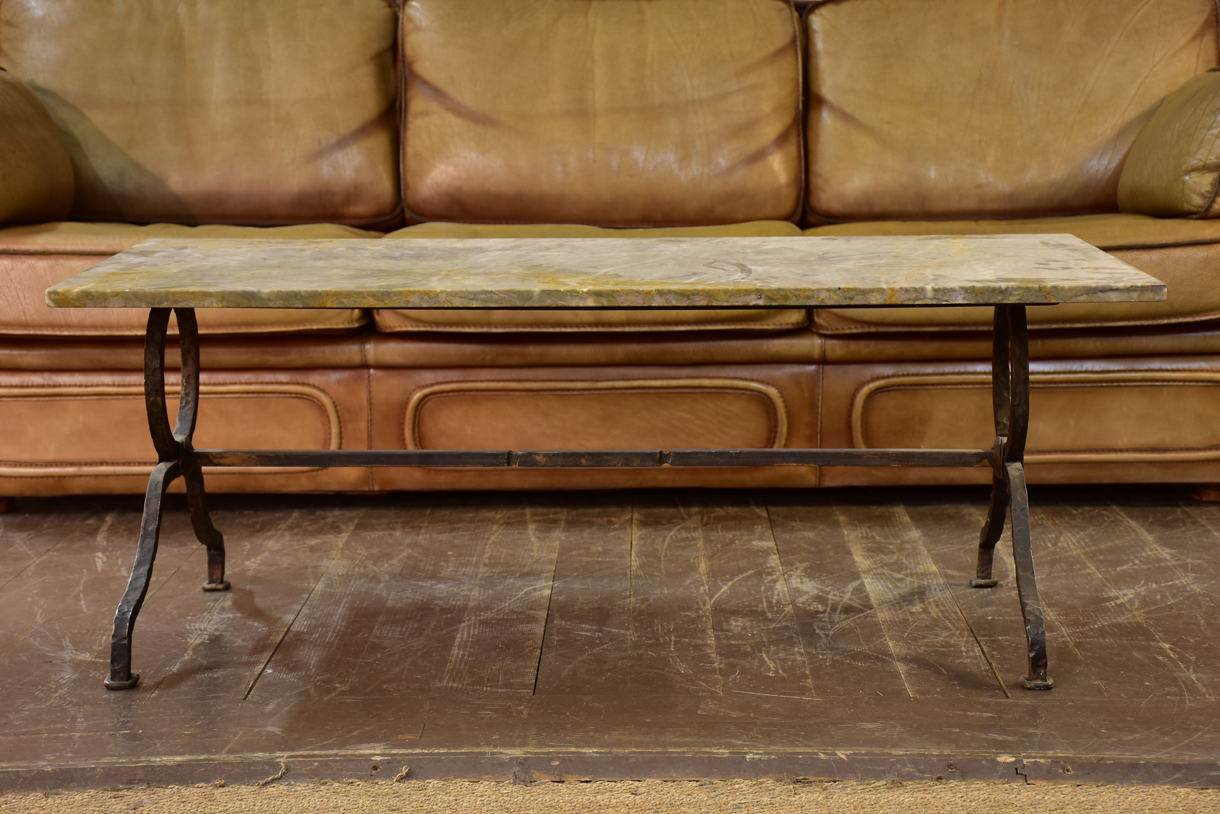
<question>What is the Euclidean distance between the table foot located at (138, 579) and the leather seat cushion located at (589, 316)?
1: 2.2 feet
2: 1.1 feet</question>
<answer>1</answer>
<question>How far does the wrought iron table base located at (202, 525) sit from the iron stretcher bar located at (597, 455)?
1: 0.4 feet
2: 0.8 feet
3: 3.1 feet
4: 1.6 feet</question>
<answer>4</answer>
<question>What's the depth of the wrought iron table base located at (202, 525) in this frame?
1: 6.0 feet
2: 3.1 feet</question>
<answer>1</answer>
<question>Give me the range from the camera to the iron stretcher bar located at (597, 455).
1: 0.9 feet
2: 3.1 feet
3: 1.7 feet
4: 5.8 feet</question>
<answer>4</answer>
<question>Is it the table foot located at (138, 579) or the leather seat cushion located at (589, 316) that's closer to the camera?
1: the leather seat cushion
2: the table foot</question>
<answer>2</answer>
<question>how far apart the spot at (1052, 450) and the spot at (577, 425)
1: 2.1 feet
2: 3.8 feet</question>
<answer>1</answer>
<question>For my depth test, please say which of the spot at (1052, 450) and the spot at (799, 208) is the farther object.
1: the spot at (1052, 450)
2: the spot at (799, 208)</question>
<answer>2</answer>
